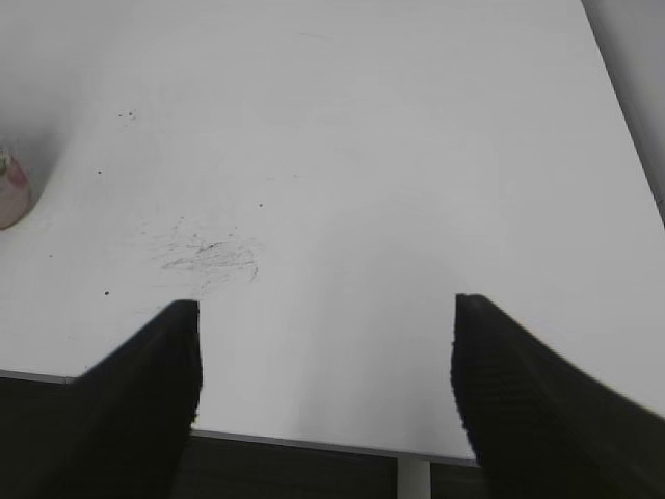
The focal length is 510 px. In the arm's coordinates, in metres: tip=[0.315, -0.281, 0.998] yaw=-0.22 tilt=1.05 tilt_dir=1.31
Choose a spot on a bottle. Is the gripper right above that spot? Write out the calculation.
Bottle: at (9, 192)
Going straight down, the gripper lands at: (296, 498)
Gap right in the picture ≈ -0.228 m
Gap up in the picture ≈ 0.213 m
Picture right, in the arm's axes = (cos(yaw), sin(yaw)) = (cos(-0.22), sin(-0.22)) = (0.976, -0.218)
Picture up, in the arm's axes = (-sin(yaw), cos(yaw)) = (0.218, 0.976)
Move = gap right × picture right + gap up × picture up = -0.228 × (0.976, -0.218) + 0.213 × (0.218, 0.976) = (-0.176, 0.258) m
Goal = tip + move = (0.315, -0.281) + (-0.176, 0.258) = (0.139, -0.023) m
Length of the move = √((-0.176)² + 0.258²) = 0.312 m
Lined up (within 0.02 m)? 0.312 ≥ 0.02, so no
